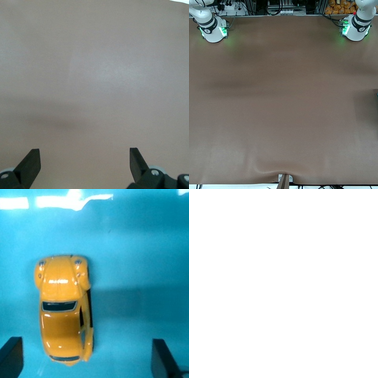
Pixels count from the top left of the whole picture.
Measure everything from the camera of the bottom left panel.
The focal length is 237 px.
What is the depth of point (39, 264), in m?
0.21
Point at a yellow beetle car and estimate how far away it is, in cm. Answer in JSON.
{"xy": [62, 308], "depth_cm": 20.0}
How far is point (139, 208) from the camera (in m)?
0.21
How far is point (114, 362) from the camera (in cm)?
24.8
